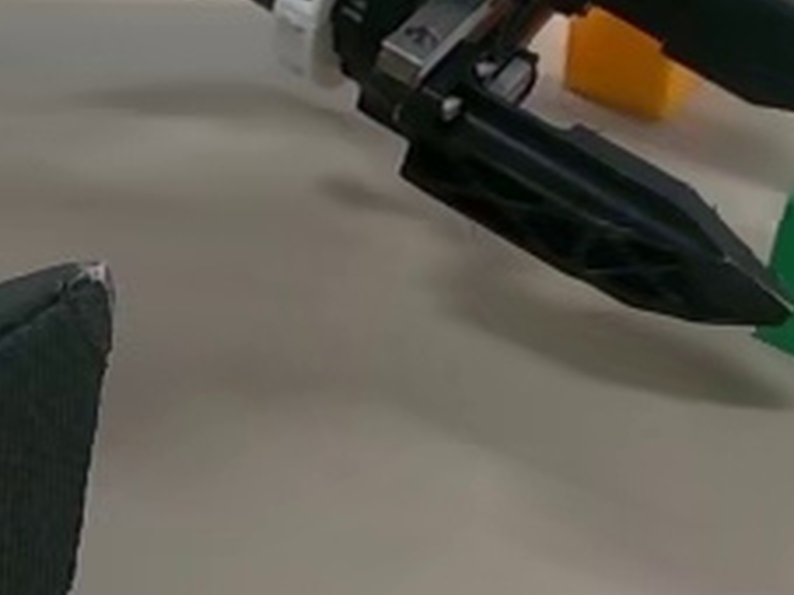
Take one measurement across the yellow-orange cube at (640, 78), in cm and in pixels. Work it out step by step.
True size ≈ 3.4 cm
Edge pixels: (565, 41), (684, 100)
Size in the image = √((684 − 565)² + (100 − 41)²) = 133 px
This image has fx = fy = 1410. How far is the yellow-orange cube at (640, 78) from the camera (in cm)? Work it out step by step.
Depth = focal length × true size ÷ size in the image = 1410 × 3.4 ÷ 133 = 36.0 cm
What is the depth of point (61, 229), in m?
0.301
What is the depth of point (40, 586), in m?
0.086
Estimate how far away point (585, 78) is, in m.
0.367
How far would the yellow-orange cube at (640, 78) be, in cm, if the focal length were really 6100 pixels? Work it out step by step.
Depth = focal length × true size ÷ size in the image = 6100 × 3.4 ÷ 133 = 155.9 cm
